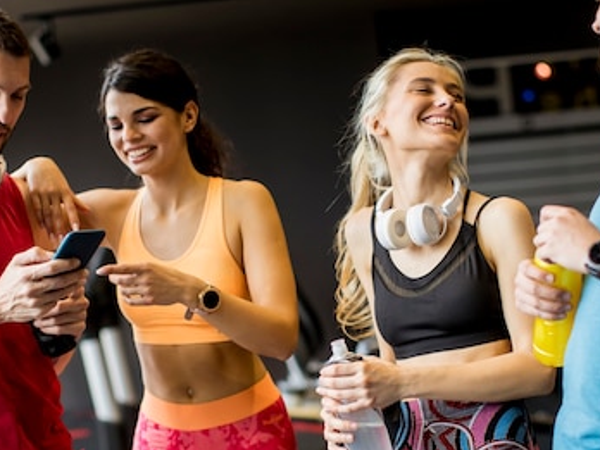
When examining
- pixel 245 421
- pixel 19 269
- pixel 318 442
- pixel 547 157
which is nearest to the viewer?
pixel 19 269

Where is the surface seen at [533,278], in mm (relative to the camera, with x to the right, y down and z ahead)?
(323, 74, 1509)

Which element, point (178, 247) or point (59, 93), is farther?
point (59, 93)

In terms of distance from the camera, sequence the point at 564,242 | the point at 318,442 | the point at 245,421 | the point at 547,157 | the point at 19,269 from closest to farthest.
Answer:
the point at 564,242 → the point at 19,269 → the point at 245,421 → the point at 318,442 → the point at 547,157

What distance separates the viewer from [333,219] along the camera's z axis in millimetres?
6929

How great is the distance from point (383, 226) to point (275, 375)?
5.26m

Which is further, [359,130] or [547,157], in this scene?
[547,157]

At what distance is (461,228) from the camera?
76.5 inches

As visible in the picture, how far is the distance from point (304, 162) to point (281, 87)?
1.64 ft

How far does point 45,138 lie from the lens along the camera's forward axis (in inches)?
278

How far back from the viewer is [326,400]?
1.79 metres

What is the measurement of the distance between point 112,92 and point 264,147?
467 centimetres

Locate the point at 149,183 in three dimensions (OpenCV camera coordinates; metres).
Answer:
(-0.32, -0.09, 2.33)

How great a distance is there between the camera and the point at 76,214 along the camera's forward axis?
7.49ft

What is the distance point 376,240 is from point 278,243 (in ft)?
0.92

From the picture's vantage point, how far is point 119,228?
2.37m

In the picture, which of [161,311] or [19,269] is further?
[161,311]

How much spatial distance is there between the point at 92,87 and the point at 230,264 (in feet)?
16.7

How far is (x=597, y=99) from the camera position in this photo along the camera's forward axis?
6.80 meters

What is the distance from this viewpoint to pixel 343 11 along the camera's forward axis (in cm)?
660

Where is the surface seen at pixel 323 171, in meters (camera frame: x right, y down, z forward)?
(0.15, -0.33, 6.90)

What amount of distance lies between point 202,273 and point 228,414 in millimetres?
290

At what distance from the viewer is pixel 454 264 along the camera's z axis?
1.91 metres
